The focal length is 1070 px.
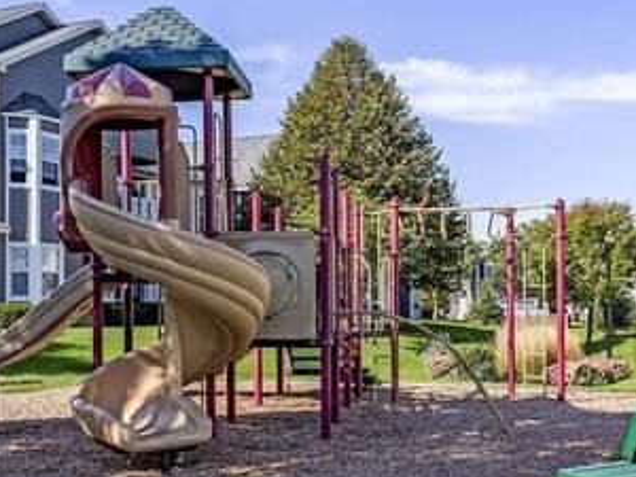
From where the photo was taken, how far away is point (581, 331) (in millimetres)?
38740

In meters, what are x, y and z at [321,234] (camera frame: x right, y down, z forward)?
(0.03, -0.04, 11.33)

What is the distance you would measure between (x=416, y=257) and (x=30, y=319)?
3146 cm

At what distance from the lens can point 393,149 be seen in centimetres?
5092

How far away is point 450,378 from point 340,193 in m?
5.90

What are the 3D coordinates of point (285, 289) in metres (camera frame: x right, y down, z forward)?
(-0.34, 0.53, 11.15)

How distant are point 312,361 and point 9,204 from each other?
16.9 m

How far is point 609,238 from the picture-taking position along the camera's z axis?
109 feet

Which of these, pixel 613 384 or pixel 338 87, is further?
pixel 338 87

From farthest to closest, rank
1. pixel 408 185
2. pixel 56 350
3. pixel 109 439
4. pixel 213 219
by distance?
pixel 408 185 → pixel 56 350 → pixel 213 219 → pixel 109 439

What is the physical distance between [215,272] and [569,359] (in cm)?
1225

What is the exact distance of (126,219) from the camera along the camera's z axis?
8.24 m

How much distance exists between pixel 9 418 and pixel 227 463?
422cm

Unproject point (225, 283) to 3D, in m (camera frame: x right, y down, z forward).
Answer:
(-0.76, 0.37, 8.75)

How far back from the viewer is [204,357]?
9.32 m

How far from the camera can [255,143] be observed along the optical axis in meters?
58.9

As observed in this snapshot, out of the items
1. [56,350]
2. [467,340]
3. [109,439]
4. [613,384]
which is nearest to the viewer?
[109,439]

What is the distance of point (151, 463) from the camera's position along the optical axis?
8.96 m

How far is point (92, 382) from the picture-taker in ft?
29.5

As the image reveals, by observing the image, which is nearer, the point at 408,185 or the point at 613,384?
the point at 613,384

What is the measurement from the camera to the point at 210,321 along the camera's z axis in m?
9.14

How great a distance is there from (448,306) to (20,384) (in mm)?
49033
